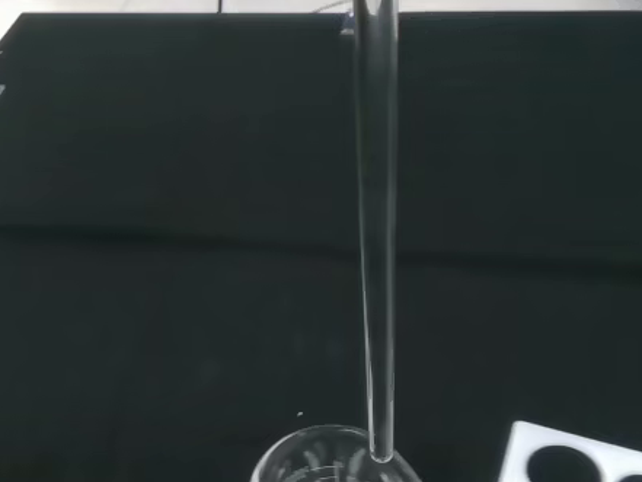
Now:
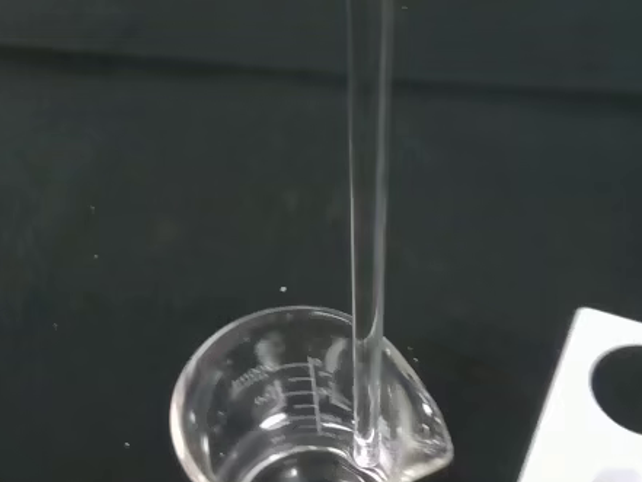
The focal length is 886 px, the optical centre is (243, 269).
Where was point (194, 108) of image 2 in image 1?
[218, 274]
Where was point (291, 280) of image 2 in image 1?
[307, 406]
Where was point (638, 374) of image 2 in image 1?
[557, 464]
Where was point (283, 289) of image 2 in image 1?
[300, 413]
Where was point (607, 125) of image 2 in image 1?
[533, 284]
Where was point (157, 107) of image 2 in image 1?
[189, 274]
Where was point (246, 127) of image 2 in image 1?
[261, 289]
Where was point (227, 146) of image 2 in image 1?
[247, 304]
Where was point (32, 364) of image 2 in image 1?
[112, 480]
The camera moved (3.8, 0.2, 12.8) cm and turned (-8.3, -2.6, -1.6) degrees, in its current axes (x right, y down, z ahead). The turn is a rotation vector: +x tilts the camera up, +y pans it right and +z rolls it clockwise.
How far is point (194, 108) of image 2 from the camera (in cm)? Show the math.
In image 1: (218, 274)
Lens distortion: small
With the camera's turn undone = (218, 274) rotated by (8.3, 2.6, 1.6) degrees = (260, 145)
Parallax in x = 260 - 194 = 66 px
Pixels from centre = 260 - 243 = 17 px
Depth = (focal length * move right - pixels from centre * move ahead) / parallax = (886 * 3.8 - 17 * 12.8) / 66 = (3366.8 - 217.6) / 66 = 3149.2 / 66 = 47.7 cm
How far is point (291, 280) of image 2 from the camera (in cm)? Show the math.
In image 1: (307, 406)
Lens distortion: small
With the camera's turn undone = (307, 406) rotated by (8.3, 2.6, 1.6) degrees = (345, 279)
Parallax in x = 345 - 291 = 54 px
Pixels from centre = 345 - 243 = 102 px
Depth = (focal length * move right - pixels from centre * move ahead) / parallax = (886 * 3.8 - 102 * 12.8) / 54 = (3366.8 - 1305.6) / 54 = 2061.2 / 54 = 38.2 cm
